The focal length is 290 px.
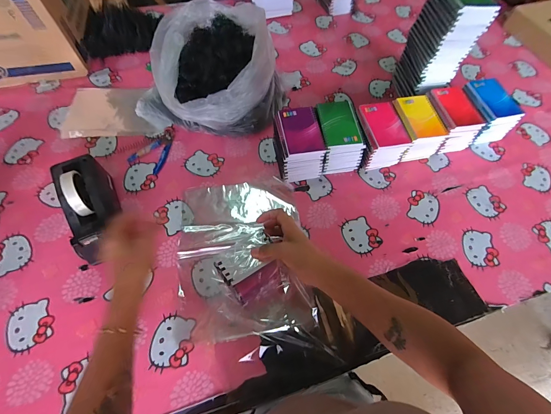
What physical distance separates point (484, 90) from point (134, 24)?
1.034 meters

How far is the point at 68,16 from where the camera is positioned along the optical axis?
0.808 m

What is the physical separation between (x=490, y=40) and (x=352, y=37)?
0.502 m

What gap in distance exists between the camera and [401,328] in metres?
0.387

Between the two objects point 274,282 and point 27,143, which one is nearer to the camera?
point 274,282

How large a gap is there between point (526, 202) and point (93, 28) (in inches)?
51.46

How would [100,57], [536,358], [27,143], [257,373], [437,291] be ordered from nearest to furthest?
[257,373] → [437,291] → [27,143] → [100,57] → [536,358]

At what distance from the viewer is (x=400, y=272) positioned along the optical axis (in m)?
0.579

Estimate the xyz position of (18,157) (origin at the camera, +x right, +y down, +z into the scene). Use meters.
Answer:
(-0.623, -0.123, 0.741)

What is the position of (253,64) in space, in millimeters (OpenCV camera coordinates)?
(-47, -314, 620)

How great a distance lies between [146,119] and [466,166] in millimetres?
857

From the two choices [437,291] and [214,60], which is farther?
[214,60]

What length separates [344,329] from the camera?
1.754ft

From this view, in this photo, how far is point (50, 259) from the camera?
61.7cm

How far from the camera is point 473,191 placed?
670mm

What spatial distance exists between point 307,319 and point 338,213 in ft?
0.765

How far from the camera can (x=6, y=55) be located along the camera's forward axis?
79.5 centimetres

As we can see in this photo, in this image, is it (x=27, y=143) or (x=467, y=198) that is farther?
(x=27, y=143)

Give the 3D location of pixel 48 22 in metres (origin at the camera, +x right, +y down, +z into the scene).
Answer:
(-0.564, -0.461, 0.736)

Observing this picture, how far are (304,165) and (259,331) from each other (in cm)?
34.5

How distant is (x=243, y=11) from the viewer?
0.756 m

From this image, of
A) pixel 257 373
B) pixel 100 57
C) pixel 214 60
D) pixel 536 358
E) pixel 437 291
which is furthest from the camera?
pixel 536 358

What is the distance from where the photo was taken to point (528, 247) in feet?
1.985
